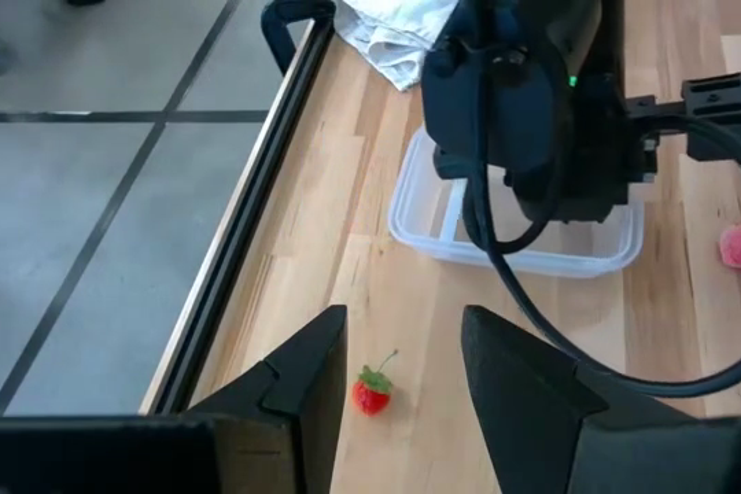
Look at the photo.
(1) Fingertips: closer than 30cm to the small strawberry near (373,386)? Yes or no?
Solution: yes
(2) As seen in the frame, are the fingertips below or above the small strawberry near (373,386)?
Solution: above
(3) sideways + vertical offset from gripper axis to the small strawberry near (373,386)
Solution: 1.0cm left, 14.5cm down
